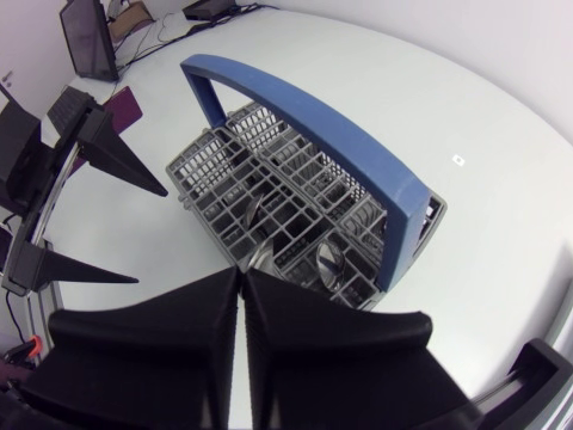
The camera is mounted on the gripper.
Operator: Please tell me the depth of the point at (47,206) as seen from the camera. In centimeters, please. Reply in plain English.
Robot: Maybe 13.7 centimetres.
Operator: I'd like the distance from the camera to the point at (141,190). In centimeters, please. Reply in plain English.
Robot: Close to 41.2 centimetres.
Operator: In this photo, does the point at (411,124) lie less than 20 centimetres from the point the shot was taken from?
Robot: no
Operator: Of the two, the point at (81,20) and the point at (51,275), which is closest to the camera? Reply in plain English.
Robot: The nearer one is the point at (51,275).
